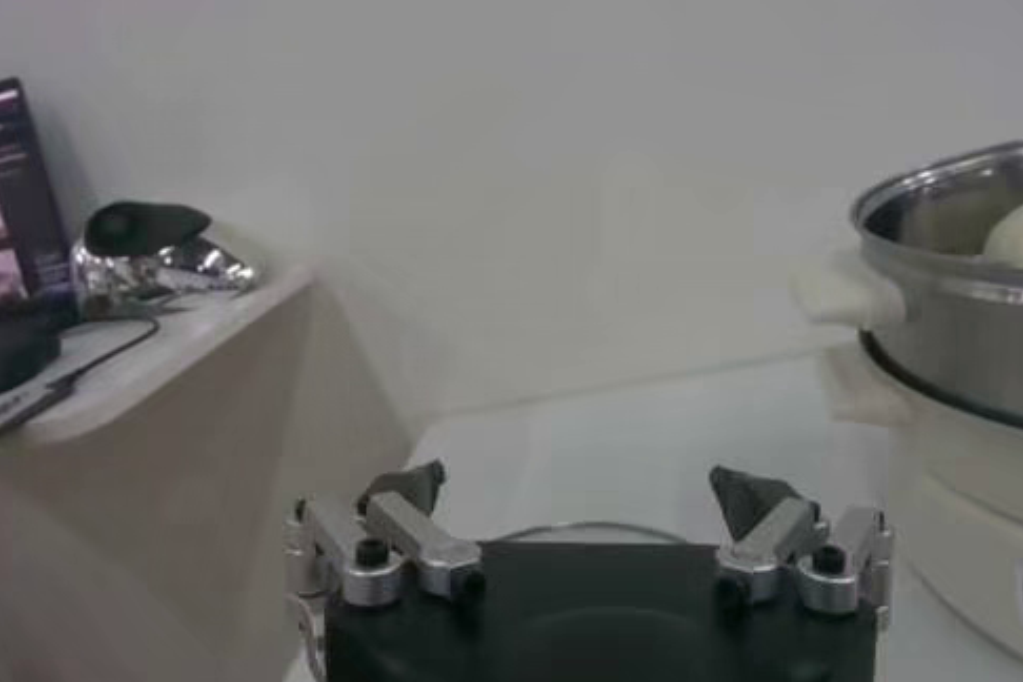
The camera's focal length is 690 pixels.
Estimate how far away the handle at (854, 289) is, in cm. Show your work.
Physical size ≈ 4.7 cm
Edges: (797, 300), (894, 282)
Size in pixels = √((894 − 797)² + (300 − 282)²) = 99 px
Distance = focal length × physical size / size in pixels = 690 × 4.7 / 99 = 32.8 cm
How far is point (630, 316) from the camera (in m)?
0.741
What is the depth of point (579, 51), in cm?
66.2
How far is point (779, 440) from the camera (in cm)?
59.5
